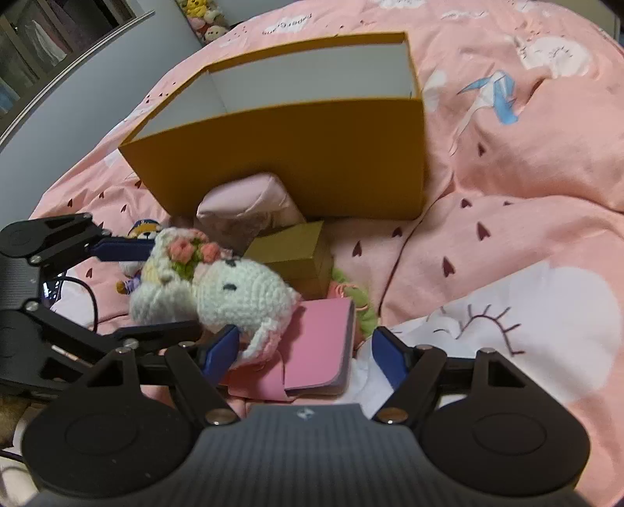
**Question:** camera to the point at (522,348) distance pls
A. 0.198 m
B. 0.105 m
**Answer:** B

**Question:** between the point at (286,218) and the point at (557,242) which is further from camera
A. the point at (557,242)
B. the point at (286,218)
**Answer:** B

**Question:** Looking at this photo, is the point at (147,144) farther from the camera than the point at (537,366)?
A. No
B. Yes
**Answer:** B

